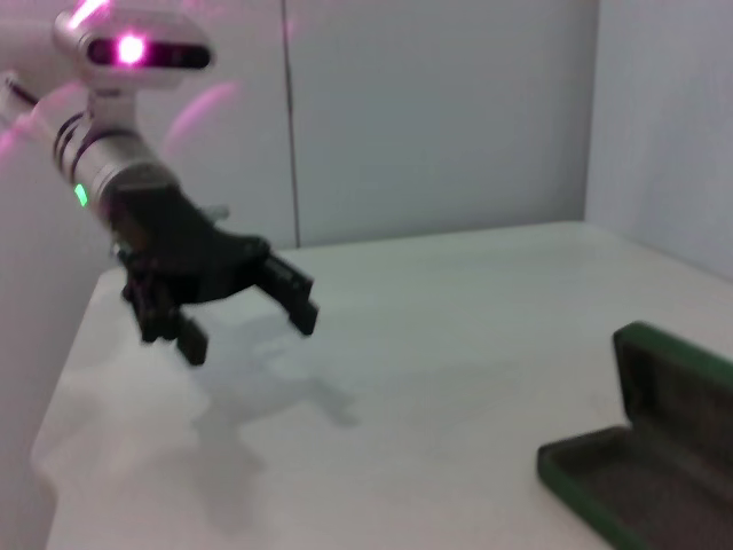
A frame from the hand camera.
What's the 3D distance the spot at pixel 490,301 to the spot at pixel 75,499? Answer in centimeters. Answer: 39.0 cm
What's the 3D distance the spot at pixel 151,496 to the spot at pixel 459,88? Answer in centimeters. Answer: 58.6 cm
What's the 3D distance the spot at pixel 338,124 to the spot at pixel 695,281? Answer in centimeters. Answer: 40.5 cm
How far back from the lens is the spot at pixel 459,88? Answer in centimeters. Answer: 80.5 cm
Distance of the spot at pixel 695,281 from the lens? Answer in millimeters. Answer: 685 mm
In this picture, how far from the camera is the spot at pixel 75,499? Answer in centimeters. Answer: 37.7 cm
